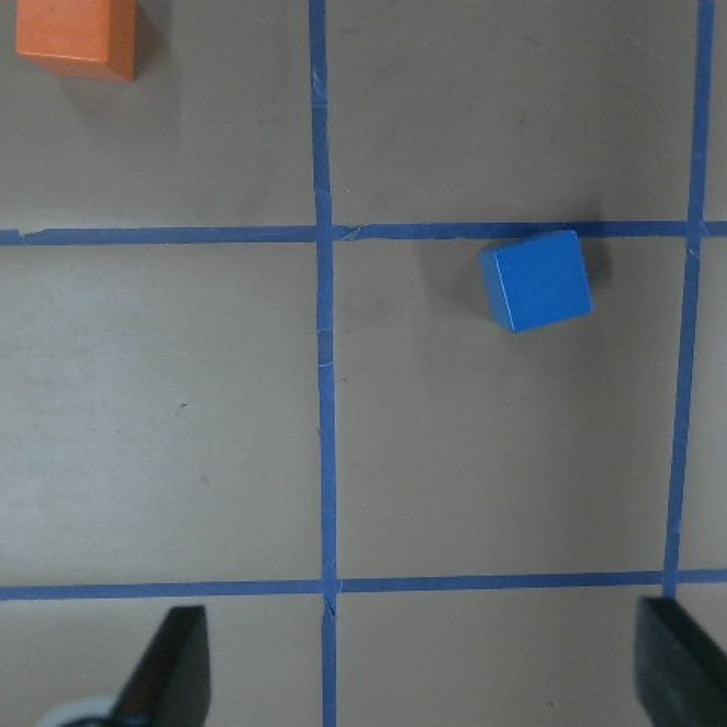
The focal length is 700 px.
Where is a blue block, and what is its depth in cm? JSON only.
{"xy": [535, 276], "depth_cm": 40.5}
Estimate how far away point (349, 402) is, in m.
0.47
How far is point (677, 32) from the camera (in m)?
0.43
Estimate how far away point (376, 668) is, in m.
0.50
